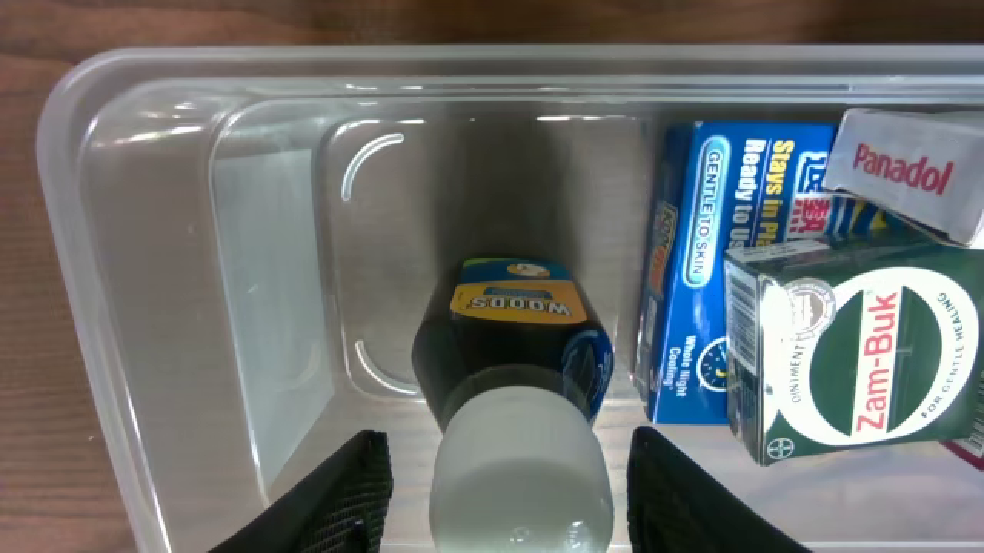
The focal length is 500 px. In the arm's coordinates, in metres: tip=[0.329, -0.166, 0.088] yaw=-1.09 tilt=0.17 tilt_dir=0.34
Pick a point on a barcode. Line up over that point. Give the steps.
Barcode: at (743, 284)
Spot straight below the gripper: (492, 454)
Gap right in the picture ≈ 0.071 m
Gap up in the picture ≈ 0.018 m
Picture right, in the arm's axes = (cos(yaw), sin(yaw)) = (cos(-1.09), sin(-1.09)) = (0.462, -0.887)
Picture up, in the arm's axes = (-sin(yaw), cos(yaw)) = (0.887, 0.462)
Move = gap right · picture right + gap up · picture up = 0.071 · (0.462, -0.887) + 0.018 · (0.887, 0.462) = (0.049, -0.055) m
Goal = tip + move = (0.329, -0.166) + (0.049, -0.055) = (0.378, -0.221) m
Length of the move = √(0.049² + (-0.055)²) = 0.074 m
Already lined up (within 0.02 m)? 0.074 ≥ 0.02, so no
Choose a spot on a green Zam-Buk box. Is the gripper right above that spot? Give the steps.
Green Zam-Buk box: at (855, 312)
Spot straight below the gripper: (492, 454)
Gap right in the picture ≈ 0.096 m
Gap up in the picture ≈ 0.014 m
Picture right, in the arm's axes = (cos(yaw), sin(yaw)) = (cos(-1.09), sin(-1.09)) = (0.462, -0.887)
Picture up, in the arm's axes = (-sin(yaw), cos(yaw)) = (0.887, 0.462)
Move = gap right · picture right + gap up · picture up = 0.096 · (0.462, -0.887) + 0.014 · (0.887, 0.462) = (0.057, -0.079) m
Goal = tip + move = (0.329, -0.166) + (0.057, -0.079) = (0.386, -0.245) m
Length of the move = √(0.057² + (-0.079)²) = 0.097 m
Lined up (within 0.02 m)? 0.097 ≥ 0.02, so no
